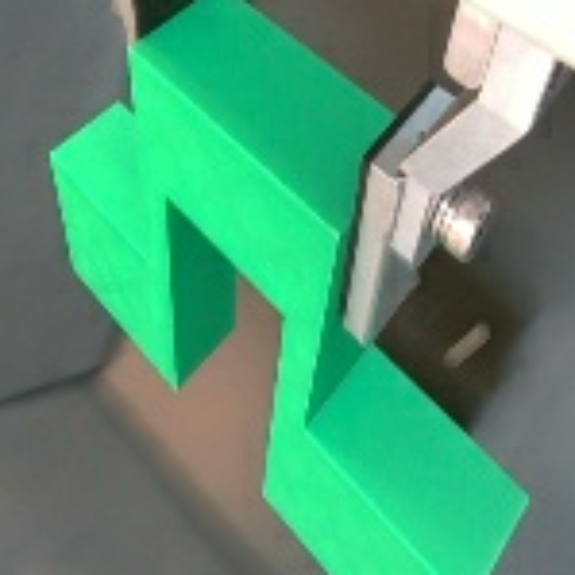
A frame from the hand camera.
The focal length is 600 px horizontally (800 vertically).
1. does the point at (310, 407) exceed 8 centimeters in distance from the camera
yes
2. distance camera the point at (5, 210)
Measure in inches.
18.1 inches
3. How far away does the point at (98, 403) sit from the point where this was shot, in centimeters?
51.5 centimeters
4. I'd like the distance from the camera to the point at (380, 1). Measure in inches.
16.7 inches
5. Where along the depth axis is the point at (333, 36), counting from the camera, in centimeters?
43.7 centimeters
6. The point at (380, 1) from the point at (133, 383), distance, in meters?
0.299 meters
